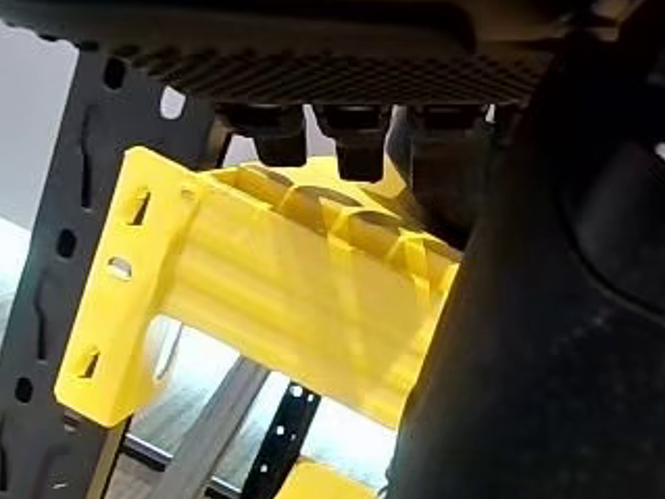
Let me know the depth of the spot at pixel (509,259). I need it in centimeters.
7.4 cm
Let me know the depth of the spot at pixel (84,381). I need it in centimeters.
25.8 cm
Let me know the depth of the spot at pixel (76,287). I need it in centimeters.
25.3 cm
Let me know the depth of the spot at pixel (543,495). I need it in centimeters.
7.7 cm
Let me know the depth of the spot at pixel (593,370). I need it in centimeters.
7.0 cm
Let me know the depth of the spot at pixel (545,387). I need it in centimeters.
7.4 cm
